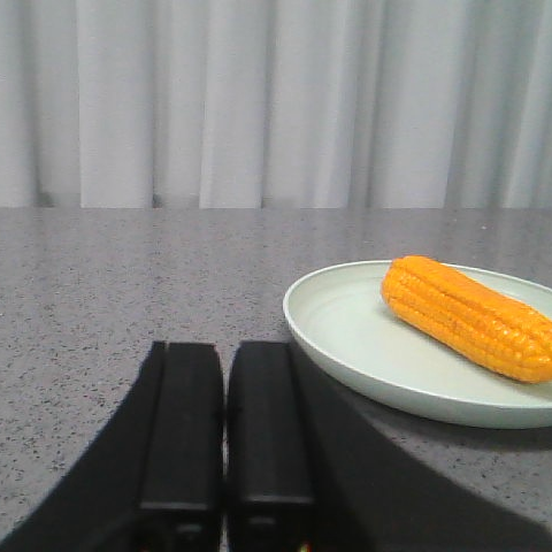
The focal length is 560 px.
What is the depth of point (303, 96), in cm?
69.3
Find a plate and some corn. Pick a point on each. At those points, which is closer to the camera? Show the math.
Plate: at (339, 319), depth ≈ 39.5 cm
Corn: at (488, 327), depth ≈ 32.4 cm
Depths: 32.4 < 39.5
Answer: corn
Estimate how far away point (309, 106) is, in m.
0.70
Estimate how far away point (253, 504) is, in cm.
7.5
